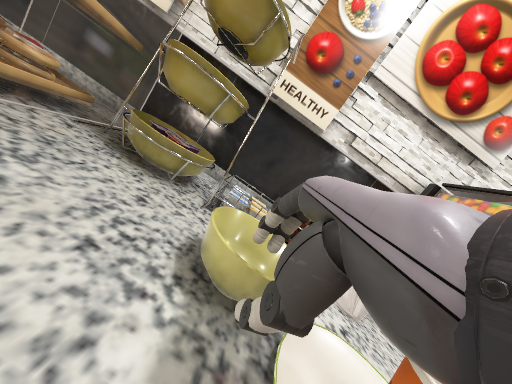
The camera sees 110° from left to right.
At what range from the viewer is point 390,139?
61.3 centimetres

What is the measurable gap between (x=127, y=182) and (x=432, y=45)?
0.900 metres

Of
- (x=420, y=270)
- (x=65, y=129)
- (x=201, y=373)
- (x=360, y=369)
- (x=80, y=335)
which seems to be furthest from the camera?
(x=65, y=129)

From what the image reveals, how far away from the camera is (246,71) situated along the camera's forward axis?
1.979 feet

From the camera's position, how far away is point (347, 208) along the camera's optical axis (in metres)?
0.070

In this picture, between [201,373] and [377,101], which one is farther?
[377,101]

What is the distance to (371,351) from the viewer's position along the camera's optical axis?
305mm

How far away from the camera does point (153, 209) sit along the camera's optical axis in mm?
271

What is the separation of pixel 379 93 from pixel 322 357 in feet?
2.386

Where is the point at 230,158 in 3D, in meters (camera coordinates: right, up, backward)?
(-0.093, 0.122, -0.654)

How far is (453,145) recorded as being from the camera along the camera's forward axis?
61.9 centimetres

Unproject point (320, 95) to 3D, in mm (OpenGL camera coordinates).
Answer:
(209, 313, -583)

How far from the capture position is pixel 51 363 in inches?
3.82

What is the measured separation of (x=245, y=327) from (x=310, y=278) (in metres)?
0.065

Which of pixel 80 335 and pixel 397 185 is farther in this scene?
pixel 397 185

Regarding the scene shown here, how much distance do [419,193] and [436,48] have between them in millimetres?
455

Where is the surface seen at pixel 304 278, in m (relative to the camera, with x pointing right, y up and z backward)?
(0.020, -0.035, -0.073)

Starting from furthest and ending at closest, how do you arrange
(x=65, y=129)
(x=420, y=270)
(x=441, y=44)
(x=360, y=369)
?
1. (x=441, y=44)
2. (x=65, y=129)
3. (x=360, y=369)
4. (x=420, y=270)

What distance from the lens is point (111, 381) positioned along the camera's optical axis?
10.4 centimetres

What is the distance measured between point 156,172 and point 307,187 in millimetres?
377

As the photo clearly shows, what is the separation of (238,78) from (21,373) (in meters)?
0.705

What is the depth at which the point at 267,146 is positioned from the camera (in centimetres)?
64.2

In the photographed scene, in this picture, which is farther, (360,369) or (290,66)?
(290,66)
